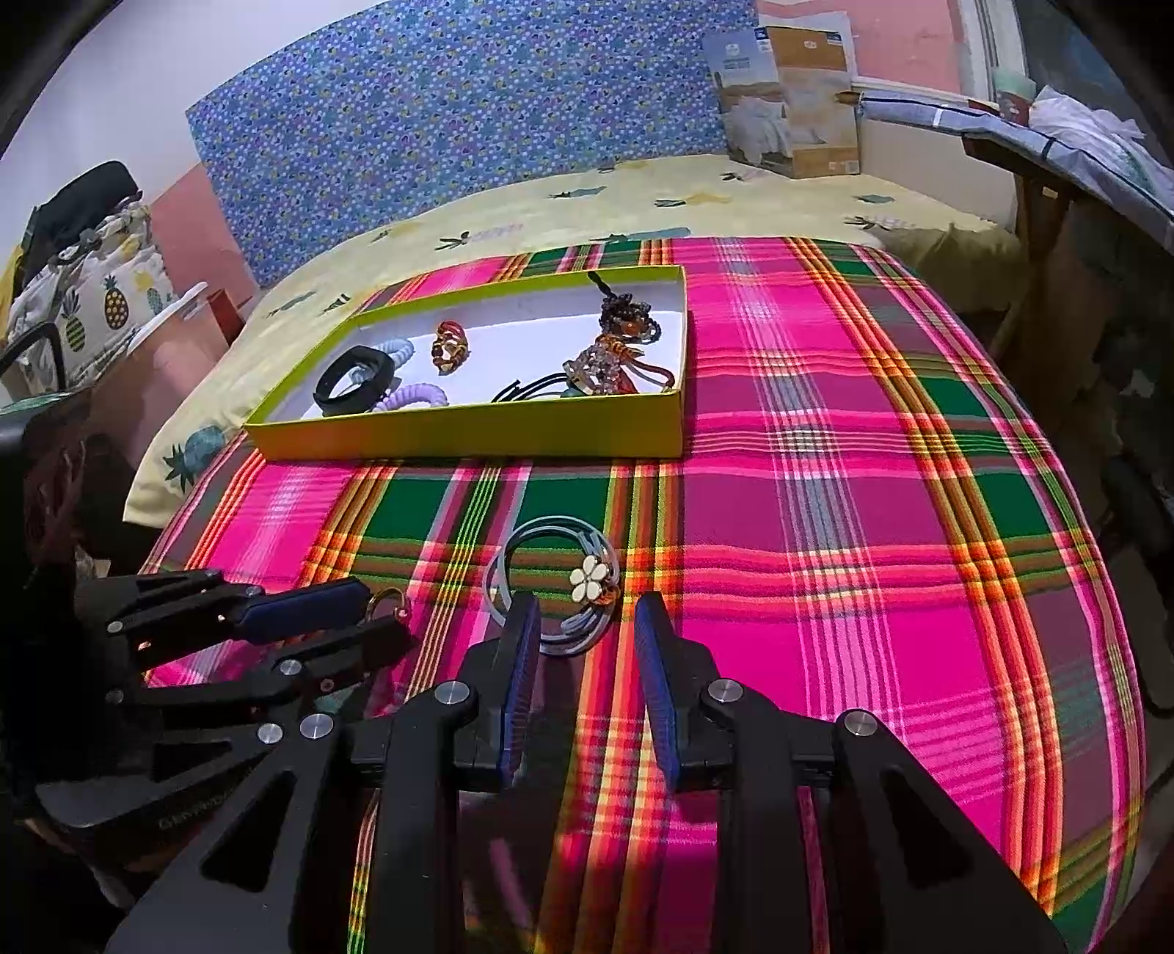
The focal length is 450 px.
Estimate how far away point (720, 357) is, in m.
0.24
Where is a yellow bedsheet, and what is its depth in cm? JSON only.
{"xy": [679, 194], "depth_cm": 88.2}
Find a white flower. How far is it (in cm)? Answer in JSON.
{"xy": [588, 581], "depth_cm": 14.4}
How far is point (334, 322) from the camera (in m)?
0.65
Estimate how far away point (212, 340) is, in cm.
87.8
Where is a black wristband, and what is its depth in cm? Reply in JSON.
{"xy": [365, 395], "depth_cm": 25.6}
